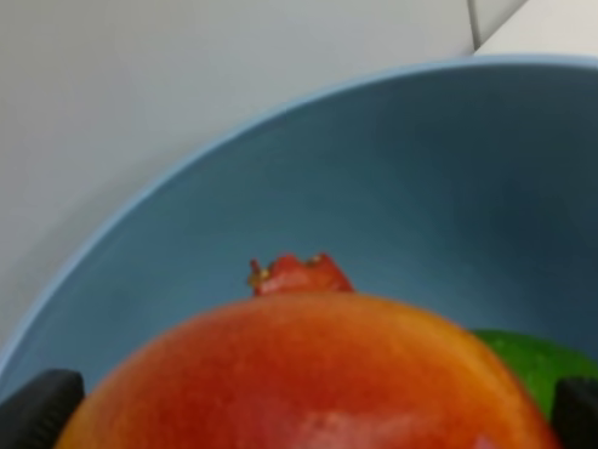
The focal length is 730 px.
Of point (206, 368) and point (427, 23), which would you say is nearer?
point (206, 368)

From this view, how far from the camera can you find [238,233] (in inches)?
9.05

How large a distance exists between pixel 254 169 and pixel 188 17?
55 mm

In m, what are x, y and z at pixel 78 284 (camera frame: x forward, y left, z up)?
(0.195, 0.058, -0.016)

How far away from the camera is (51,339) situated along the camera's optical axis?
0.190 meters

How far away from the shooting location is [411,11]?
0.308 metres

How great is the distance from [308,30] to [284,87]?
0.88 inches

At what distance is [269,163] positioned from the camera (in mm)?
221

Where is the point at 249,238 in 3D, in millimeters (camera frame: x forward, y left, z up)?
(233, 16, -4)

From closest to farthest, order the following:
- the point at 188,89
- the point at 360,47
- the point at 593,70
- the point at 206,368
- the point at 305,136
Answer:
the point at 206,368, the point at 593,70, the point at 305,136, the point at 188,89, the point at 360,47

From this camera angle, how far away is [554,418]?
0.120 m

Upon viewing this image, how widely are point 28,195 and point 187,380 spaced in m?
0.156

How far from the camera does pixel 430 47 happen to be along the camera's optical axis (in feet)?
1.070

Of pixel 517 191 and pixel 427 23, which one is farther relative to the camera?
pixel 427 23

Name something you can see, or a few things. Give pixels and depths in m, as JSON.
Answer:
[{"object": "apple", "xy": [312, 421], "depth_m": 0.081}]

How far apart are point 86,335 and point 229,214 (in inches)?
2.18

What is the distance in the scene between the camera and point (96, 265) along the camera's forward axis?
19.8cm

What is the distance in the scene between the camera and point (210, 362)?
0.089 m
